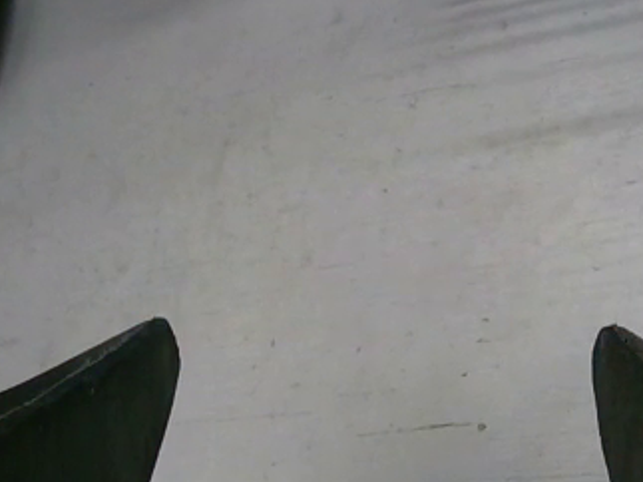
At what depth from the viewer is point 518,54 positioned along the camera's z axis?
292mm

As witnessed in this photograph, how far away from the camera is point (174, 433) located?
286 mm

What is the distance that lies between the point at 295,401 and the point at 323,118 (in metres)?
0.119

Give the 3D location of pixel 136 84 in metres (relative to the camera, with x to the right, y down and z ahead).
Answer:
(-0.088, -0.075, 0.392)

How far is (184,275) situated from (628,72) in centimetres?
18.6

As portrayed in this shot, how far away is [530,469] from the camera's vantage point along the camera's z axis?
22.1 cm

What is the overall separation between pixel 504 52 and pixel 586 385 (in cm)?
13.7

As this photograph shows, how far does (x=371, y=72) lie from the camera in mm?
323

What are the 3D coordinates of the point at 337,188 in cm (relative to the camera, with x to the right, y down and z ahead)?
(0.7, -2.0, 30.3)

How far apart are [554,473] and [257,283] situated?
13.3cm

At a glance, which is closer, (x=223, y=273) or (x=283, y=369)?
(x=283, y=369)

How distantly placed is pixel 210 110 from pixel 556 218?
173 mm

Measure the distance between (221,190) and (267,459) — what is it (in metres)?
0.118

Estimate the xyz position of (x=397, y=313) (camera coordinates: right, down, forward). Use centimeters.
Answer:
(2.6, 2.5, 26.6)

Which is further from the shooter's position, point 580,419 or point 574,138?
point 574,138

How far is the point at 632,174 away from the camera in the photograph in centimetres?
24.8

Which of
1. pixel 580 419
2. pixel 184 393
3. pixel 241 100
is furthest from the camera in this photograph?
pixel 241 100

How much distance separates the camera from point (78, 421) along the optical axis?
113mm

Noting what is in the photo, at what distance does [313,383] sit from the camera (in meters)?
0.268

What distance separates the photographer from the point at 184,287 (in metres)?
0.317

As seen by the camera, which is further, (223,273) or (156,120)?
(156,120)

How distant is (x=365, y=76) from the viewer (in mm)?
324

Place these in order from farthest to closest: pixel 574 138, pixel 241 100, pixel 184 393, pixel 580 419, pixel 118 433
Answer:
pixel 241 100, pixel 184 393, pixel 574 138, pixel 580 419, pixel 118 433
